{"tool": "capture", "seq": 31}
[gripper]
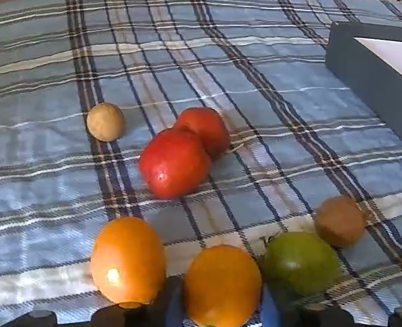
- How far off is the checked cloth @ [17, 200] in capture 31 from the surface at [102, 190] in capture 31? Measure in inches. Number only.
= 2
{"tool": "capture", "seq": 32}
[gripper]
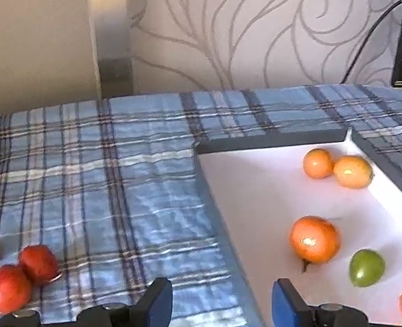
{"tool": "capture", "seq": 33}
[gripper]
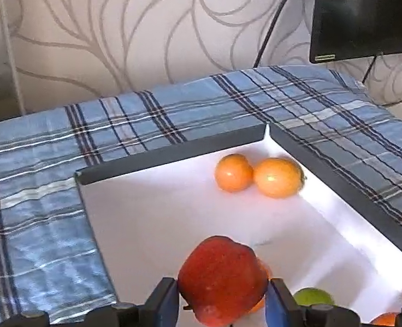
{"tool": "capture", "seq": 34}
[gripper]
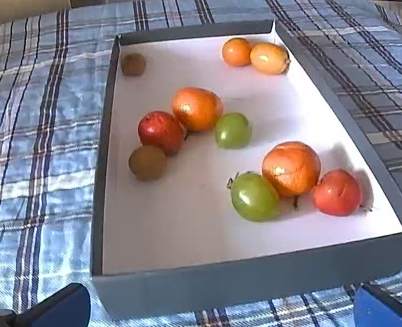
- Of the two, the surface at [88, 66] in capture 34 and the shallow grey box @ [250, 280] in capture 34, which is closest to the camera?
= shallow grey box @ [250, 280] in capture 34
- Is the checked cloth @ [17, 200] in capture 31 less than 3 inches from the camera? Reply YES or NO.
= NO.
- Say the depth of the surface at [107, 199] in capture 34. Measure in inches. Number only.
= 11
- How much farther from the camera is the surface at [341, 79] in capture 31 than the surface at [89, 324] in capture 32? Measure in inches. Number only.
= 9
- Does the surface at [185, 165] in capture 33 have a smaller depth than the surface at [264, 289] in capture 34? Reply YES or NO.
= NO.
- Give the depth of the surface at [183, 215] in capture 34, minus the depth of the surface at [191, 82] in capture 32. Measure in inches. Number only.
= -17
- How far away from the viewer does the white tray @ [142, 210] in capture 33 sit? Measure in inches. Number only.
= 12
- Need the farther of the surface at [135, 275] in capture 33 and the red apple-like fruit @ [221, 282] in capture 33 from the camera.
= surface at [135, 275] in capture 33
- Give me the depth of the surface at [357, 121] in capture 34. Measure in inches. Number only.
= 14
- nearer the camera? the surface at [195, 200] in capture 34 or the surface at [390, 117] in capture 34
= surface at [195, 200] in capture 34
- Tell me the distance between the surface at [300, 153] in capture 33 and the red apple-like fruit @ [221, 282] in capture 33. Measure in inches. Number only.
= 8
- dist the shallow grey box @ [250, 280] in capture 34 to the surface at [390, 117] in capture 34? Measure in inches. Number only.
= 9
